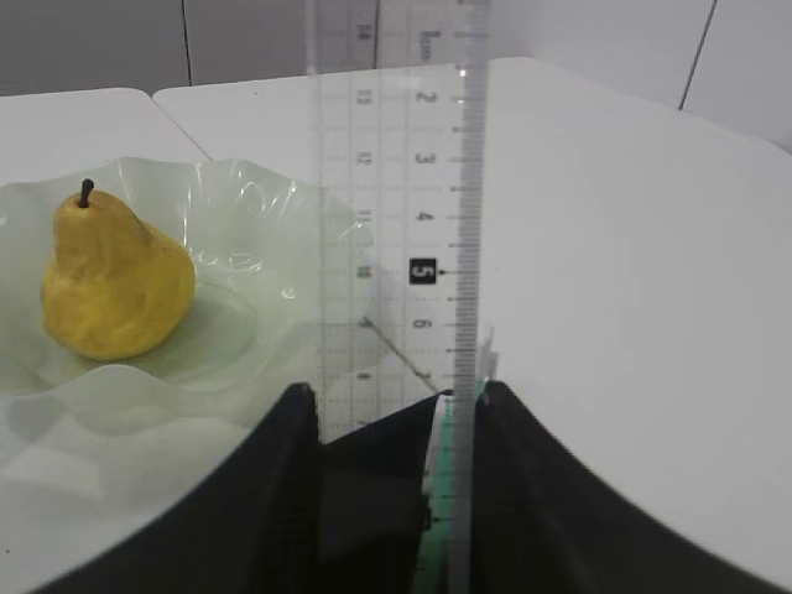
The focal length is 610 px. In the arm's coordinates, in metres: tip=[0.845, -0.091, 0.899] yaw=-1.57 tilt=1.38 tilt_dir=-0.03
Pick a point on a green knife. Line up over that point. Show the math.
Green knife: pixel (436, 495)
Going straight down, the gripper lands at: (390, 411)
Error right in the image ~ 0.011 m
Error up in the image ~ -0.007 m
Image right, in the arm's axes = (cos(yaw), sin(yaw)) = (cos(-1.57), sin(-1.57)) = (0.001, -1.000)
Image up, in the arm's axes = (-sin(yaw), cos(yaw)) = (1.000, 0.001)
Move = error right * image right + error up * image up = 0.011 * (0.001, -1.000) + (-0.007) * (1.000, 0.001) = (-0.007, -0.011) m
Goal = tip + move = (0.845, -0.091) + (-0.007, -0.011) = (0.838, -0.102) m
Distance to move = sqrt((-0.007)**2 + (-0.011)**2) = 0.013 m
Lined up already (within 0.02 m)? 0.013 < 0.02, so yes
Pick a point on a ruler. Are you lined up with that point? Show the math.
Ruler: pixel (397, 209)
Going straight down, the gripper lands at: (390, 411)
Error right in the image ~ -0.004 m
Error up in the image ~ 0.017 m
Image right, in the arm's axes = (cos(yaw), sin(yaw)) = (cos(-1.57), sin(-1.57)) = (0.001, -1.000)
Image up, in the arm's axes = (-sin(yaw), cos(yaw)) = (1.000, 0.001)
Move = error right * image right + error up * image up = -0.004 * (0.001, -1.000) + 0.017 * (1.000, 0.001) = (0.017, 0.004) m
Goal = tip + move = (0.845, -0.091) + (0.017, 0.004) = (0.862, -0.087) m
Distance to move = sqrt(0.017**2 + 0.004**2) = 0.017 m
Lined up (within 0.02 m)? 0.017 < 0.02, so yes
